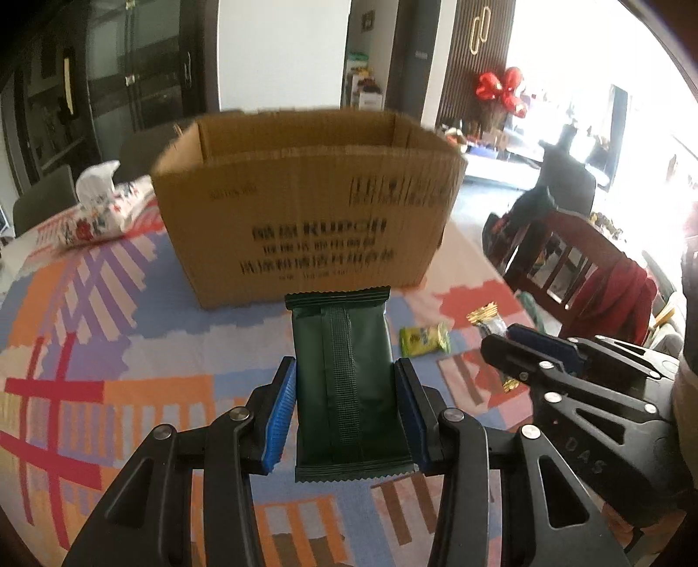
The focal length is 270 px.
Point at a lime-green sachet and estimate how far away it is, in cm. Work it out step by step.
Position in the image: (424, 340)
Edges: (423, 327), (426, 354)
Apparent size = √((426 − 423)² + (354 − 327)²) = 27 px
True size ≈ 2.4 cm
Distance from the camera = focal length × true size / apparent size = 270 × 2.4 / 27 = 24.0 cm
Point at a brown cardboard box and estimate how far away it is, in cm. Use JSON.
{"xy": [306, 210], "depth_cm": 17.7}
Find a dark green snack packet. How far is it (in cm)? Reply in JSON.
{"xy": [342, 384], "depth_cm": 11.2}
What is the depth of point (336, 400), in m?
0.11
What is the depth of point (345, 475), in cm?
9.4
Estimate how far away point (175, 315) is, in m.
0.23
